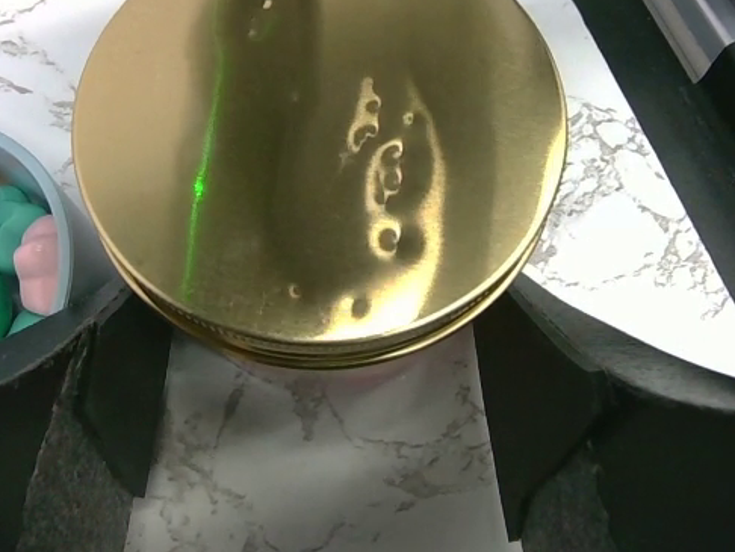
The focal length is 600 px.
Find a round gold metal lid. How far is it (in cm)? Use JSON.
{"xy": [318, 135], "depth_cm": 9.6}
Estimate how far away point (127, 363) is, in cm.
10.7
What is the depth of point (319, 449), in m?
0.137
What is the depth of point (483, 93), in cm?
10.0
